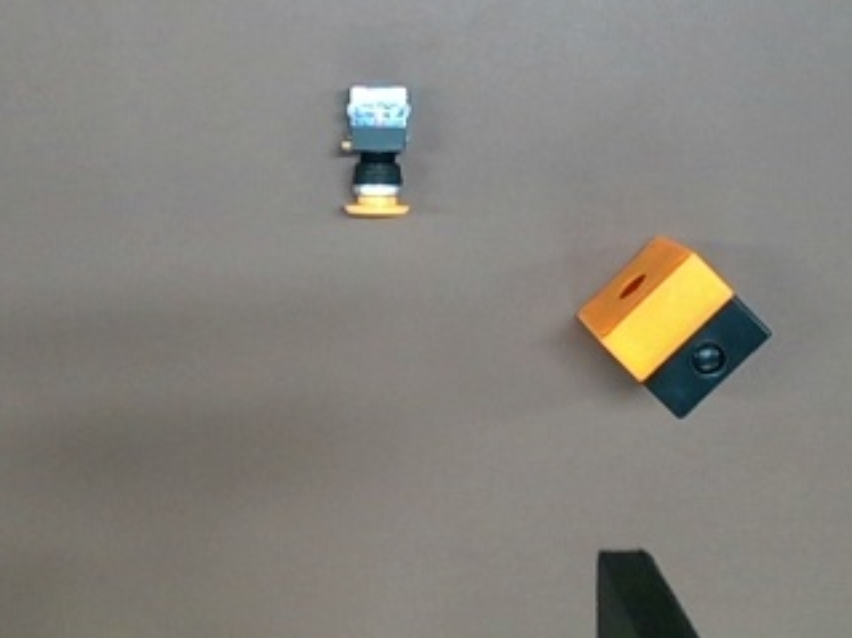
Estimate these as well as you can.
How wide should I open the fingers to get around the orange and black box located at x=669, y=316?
3 inches

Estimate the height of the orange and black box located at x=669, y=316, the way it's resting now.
3 inches

